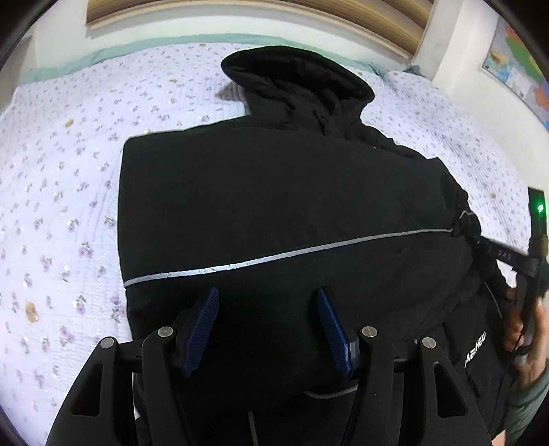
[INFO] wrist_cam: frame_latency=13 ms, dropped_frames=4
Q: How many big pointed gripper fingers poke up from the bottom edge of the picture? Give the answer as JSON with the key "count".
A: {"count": 2}
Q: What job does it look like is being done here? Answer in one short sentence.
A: A piece of clothing seems to be getting folded.
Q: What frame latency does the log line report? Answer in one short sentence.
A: The reported frame latency is 13 ms.
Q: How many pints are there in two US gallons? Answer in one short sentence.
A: Two US gallons is 16 US pints.
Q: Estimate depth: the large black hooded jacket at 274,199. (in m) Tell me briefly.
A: Approximately 0.145 metres.
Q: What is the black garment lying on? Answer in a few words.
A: On a white patterned sheet
